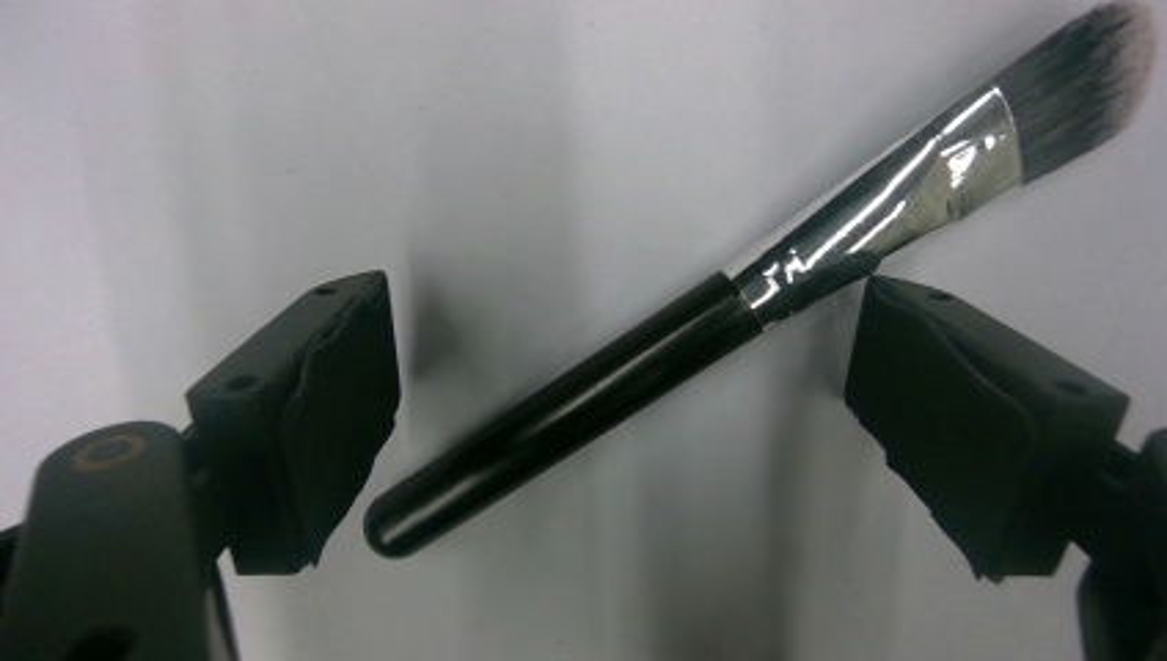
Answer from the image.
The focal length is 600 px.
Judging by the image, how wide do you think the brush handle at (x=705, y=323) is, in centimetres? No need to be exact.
approximately 1 cm

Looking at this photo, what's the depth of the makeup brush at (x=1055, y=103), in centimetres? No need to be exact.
approximately 9 cm

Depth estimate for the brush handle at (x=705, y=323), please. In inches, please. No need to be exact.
approximately 4 in

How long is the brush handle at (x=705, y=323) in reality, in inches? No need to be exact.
approximately 3 in

